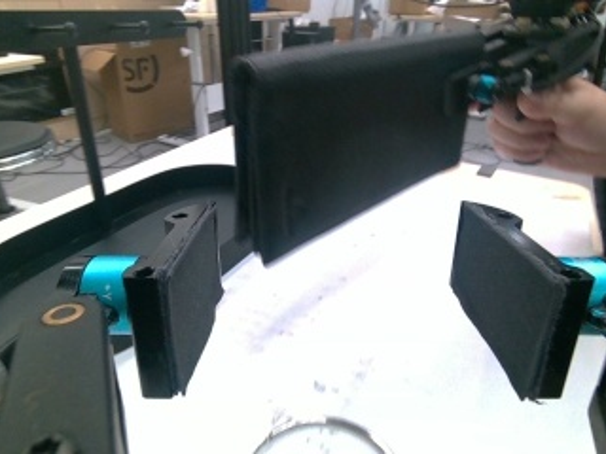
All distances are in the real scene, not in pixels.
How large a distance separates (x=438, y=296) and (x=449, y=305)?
12mm

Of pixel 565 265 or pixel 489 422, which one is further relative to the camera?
pixel 489 422

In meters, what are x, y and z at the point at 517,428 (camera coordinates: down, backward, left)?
(0.113, -0.228, -0.120)

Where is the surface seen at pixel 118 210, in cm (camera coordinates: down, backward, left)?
(-1.6, -41.8, 18.9)

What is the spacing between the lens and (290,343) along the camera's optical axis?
282 mm

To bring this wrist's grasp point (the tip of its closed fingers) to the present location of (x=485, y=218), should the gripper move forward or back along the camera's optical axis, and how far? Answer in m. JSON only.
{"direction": "back", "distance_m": 0.018}

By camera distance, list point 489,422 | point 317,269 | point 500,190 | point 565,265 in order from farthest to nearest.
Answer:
point 500,190, point 317,269, point 489,422, point 565,265

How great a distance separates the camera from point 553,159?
13.74 inches

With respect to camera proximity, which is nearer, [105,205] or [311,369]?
[311,369]

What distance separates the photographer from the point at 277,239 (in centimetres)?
22.2

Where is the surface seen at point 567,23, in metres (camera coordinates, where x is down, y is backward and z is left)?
(-0.142, -0.285, -0.184)

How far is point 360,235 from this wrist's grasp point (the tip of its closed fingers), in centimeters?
29.8

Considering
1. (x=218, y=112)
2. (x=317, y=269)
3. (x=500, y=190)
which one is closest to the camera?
(x=317, y=269)

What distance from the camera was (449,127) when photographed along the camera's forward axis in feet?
0.929

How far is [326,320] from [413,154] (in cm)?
13.2

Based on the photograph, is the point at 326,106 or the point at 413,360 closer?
the point at 326,106

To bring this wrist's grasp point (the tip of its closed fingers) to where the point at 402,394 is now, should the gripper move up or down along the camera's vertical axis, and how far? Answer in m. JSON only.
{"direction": "down", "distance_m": 0.094}

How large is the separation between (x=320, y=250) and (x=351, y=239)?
0.121 ft

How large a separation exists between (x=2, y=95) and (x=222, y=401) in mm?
2726

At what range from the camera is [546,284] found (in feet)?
0.242

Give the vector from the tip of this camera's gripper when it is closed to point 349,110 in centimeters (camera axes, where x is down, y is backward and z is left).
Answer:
(-7.0, -10.6, -1.6)

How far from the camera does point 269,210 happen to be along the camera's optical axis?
21.2 cm

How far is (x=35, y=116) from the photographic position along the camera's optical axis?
7.972 feet

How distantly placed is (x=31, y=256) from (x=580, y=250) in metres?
0.498

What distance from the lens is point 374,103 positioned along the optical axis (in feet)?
0.750

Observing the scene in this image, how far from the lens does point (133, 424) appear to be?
226mm

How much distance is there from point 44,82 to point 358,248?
2.730m
